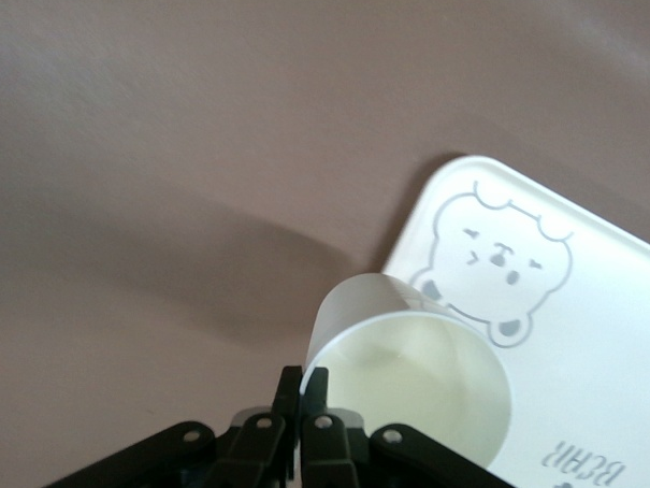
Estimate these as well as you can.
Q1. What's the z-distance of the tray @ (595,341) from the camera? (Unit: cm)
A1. Approximately 28.7 centimeters

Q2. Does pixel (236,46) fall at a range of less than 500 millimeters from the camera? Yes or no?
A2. Yes

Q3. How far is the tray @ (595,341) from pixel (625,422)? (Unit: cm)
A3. Approximately 7.4 centimeters

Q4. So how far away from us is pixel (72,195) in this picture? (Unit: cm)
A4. Approximately 23.8 centimeters

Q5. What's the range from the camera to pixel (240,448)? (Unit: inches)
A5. Approximately 4.2 inches

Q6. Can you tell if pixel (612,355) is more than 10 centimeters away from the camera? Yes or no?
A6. Yes

